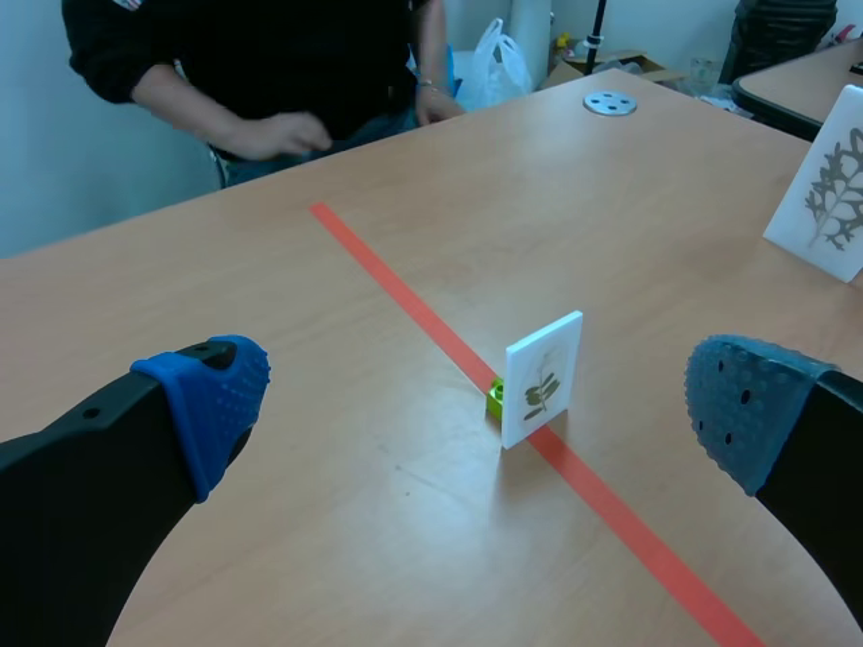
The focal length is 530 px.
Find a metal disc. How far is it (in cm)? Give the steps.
Position in the image: (612, 104)
Edge pixels: (584, 103), (635, 103)
Span in pixels = 635 − 584 = 51 px
Physical span ≈ 7.7 cm
Depth = focal length × physical span / span in pixels = 530 × 7.7 / 51 = 80.0 cm
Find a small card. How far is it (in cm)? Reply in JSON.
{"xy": [541, 363], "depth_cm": 34.0}
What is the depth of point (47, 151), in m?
0.880
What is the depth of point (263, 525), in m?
0.339
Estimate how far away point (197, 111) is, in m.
0.748
